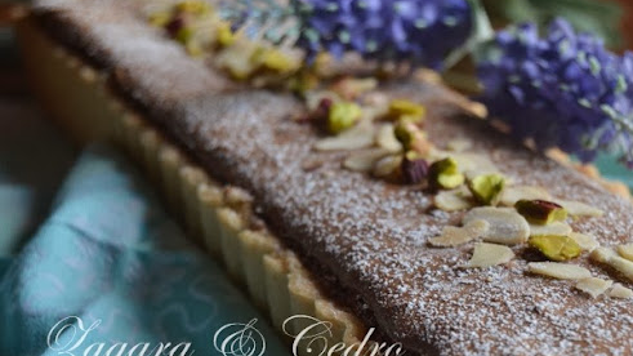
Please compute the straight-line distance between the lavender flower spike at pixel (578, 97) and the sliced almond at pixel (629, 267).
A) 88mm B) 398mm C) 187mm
A) 88mm
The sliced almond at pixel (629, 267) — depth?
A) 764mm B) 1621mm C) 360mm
C) 360mm
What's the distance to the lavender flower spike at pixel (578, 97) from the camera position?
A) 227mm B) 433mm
B) 433mm
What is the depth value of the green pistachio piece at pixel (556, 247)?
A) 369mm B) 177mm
A) 369mm
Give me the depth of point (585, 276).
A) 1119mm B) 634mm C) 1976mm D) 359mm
D) 359mm
